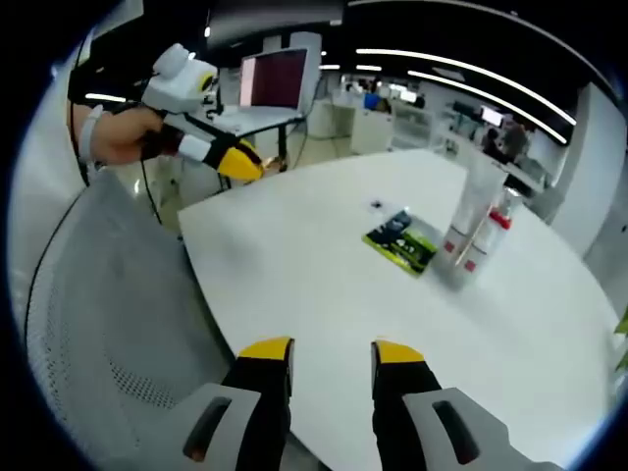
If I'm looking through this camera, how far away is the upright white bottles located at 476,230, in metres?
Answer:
0.236 metres
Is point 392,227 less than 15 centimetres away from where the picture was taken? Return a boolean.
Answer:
false
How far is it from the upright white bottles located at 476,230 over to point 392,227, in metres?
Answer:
0.163 metres
